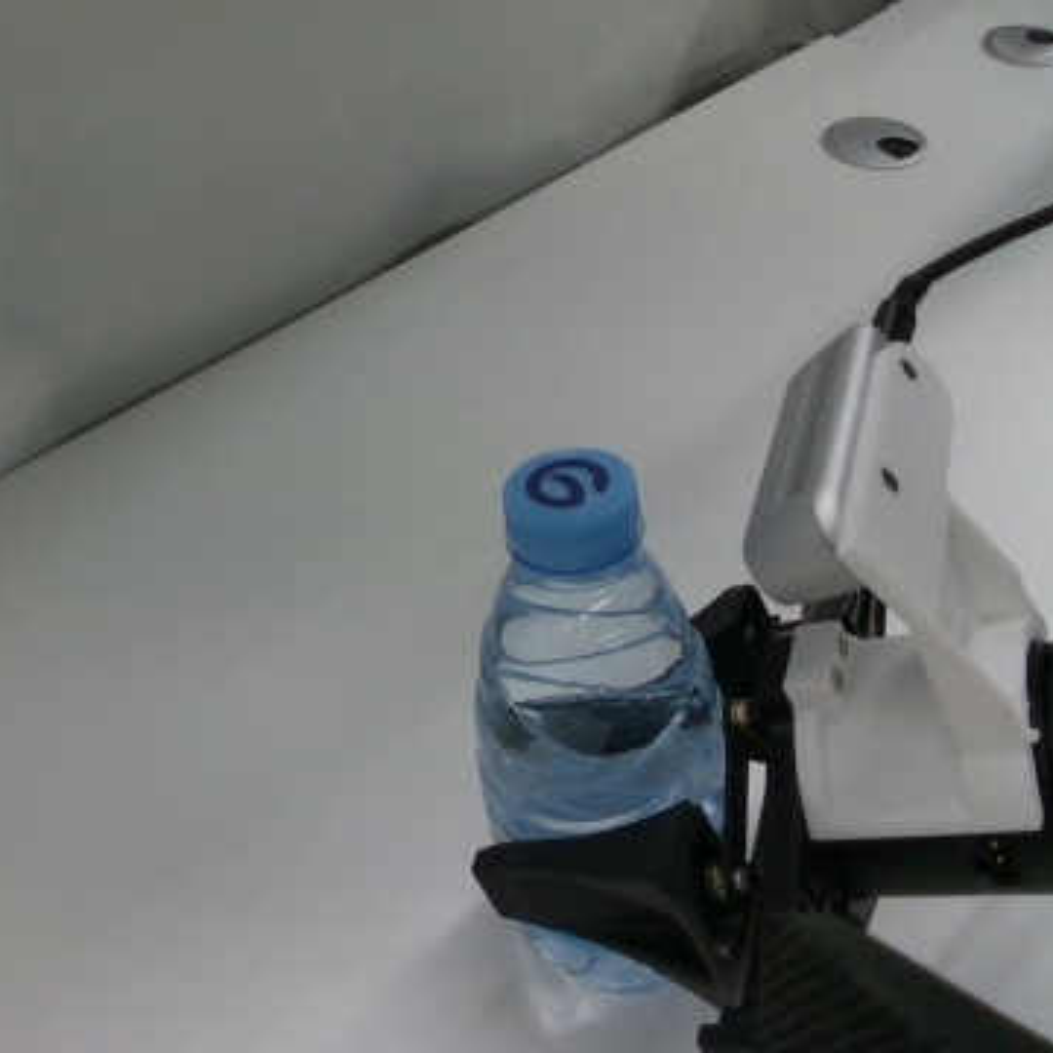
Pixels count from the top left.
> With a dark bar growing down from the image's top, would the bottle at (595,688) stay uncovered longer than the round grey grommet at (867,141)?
Yes
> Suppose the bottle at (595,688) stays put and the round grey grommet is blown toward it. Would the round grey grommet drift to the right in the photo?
No
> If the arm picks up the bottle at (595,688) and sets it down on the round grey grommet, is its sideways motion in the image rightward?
Yes
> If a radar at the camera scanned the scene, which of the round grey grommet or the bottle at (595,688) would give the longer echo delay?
The round grey grommet
